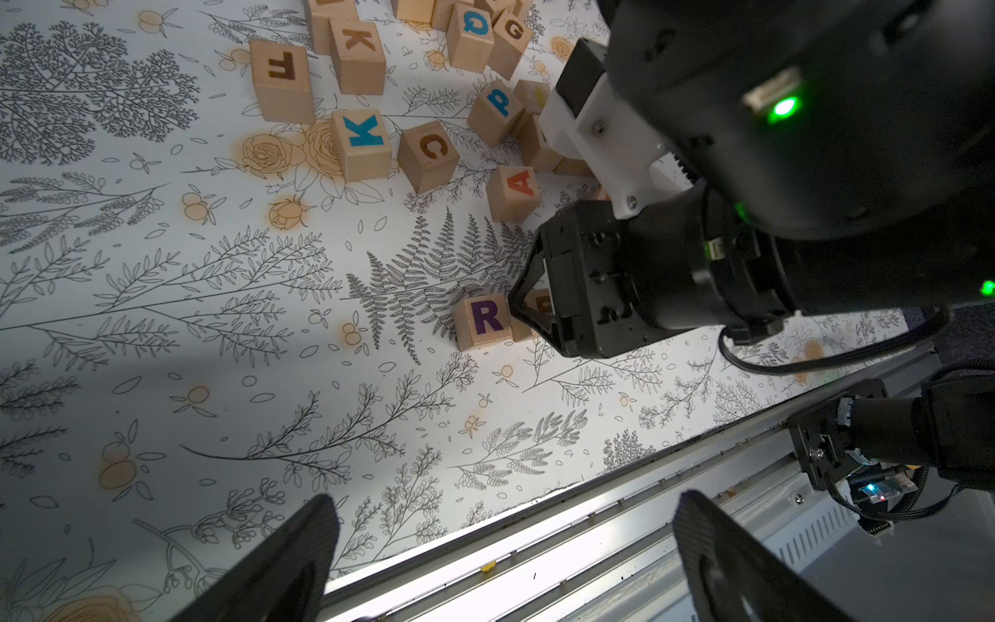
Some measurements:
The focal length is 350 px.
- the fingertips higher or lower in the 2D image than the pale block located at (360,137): lower
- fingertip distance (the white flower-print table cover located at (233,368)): 17.8 centimetres
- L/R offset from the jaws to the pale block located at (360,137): left 8.9 centimetres
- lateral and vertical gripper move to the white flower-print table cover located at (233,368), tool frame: left 14.8 centimetres / down 2.6 centimetres
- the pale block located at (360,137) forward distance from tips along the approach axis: 17.9 centimetres
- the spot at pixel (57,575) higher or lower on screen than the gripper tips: lower
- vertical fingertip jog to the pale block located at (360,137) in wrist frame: up 7.9 centimetres
